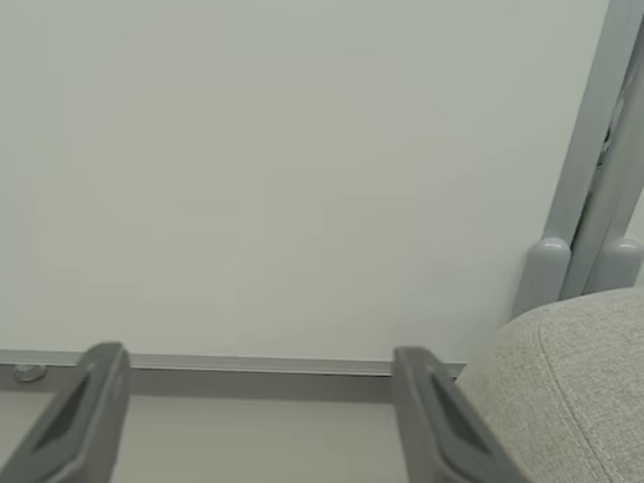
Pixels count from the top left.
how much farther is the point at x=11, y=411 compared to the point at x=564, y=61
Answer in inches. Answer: 5.0
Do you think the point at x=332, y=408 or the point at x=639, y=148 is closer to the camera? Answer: point at x=639, y=148
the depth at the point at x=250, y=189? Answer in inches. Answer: 24.4
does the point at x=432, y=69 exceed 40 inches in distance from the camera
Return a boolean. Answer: false
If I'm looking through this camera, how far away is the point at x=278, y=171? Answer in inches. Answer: 24.1
